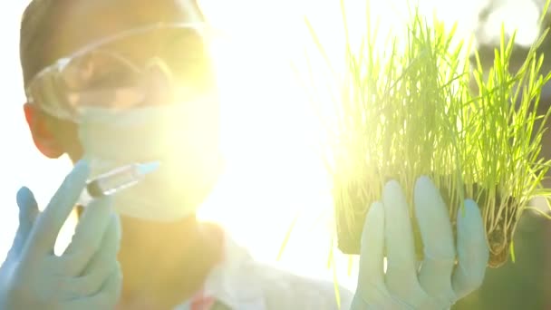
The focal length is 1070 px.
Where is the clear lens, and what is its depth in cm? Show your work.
Location: (125, 72)
Endpoints: (27, 94), (208, 56)
Apparent size = sqrt((208 - 27)**2 + (94 - 56)**2) = 185 px
Physical size ~ 15.2 cm
Depth = focal length * physical size / apparent size = 1070 * 15.2 / 185 = 87.9 cm
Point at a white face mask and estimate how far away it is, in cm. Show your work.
Location: (162, 145)
Endpoints: (79, 136), (220, 169)
Apparent size = sqrt((220 - 79)**2 + (169 - 136)**2) = 145 px
Physical size ~ 11.5 cm
Depth = focal length * physical size / apparent size = 1070 * 11.5 / 145 = 84.9 cm
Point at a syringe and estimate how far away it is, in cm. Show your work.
Location: (117, 180)
Endpoints: (81, 196), (158, 162)
Apparent size = sqrt((158 - 81)**2 + (196 - 162)**2) = 84 px
Physical size ~ 5.9 cm
Depth = focal length * physical size / apparent size = 1070 * 5.9 / 84 = 75.2 cm
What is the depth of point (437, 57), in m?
0.758
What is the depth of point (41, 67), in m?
0.891
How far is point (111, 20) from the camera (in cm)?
86.4
